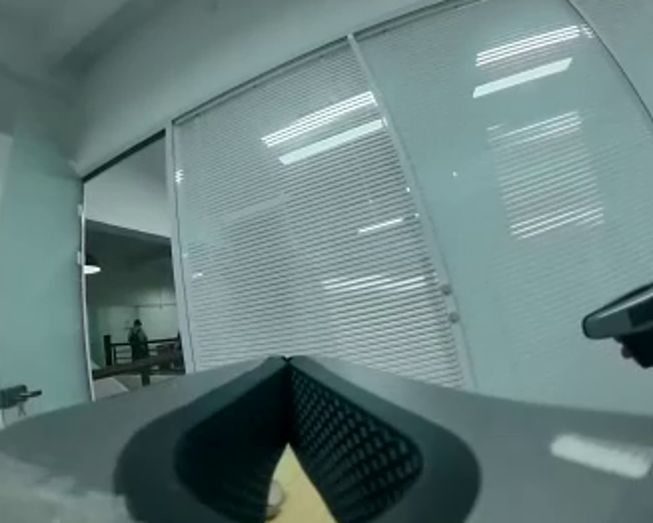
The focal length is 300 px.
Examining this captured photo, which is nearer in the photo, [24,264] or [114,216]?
[24,264]

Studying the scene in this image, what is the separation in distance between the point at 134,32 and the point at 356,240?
2.387m

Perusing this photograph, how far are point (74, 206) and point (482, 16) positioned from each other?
8.523ft

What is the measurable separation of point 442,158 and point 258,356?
1093 mm

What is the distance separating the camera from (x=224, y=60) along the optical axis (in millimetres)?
1367

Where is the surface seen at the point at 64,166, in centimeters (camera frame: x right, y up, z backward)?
(-166.4, 54.4, -141.6)

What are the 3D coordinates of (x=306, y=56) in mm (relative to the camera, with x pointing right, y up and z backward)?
(-67, 991, -1254)

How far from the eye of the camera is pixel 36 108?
1439 millimetres

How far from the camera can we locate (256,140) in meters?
1.329

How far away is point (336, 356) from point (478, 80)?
125.1cm

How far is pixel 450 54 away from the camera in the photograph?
3.606 ft

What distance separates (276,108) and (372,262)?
33.55 inches

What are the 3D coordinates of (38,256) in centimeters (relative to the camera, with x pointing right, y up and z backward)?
(-143.3, -4.8, -112.6)

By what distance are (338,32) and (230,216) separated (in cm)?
105.1

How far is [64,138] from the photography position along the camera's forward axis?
5.555 feet

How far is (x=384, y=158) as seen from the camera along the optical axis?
1.181 meters

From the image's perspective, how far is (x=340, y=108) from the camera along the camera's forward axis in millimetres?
1234

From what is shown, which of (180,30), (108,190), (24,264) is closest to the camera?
(24,264)

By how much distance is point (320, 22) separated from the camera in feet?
4.051

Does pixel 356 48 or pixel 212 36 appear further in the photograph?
pixel 212 36

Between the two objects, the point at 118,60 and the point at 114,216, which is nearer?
the point at 118,60

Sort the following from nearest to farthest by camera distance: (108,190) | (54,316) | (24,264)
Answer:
1. (24,264)
2. (54,316)
3. (108,190)

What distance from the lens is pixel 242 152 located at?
134.3 centimetres
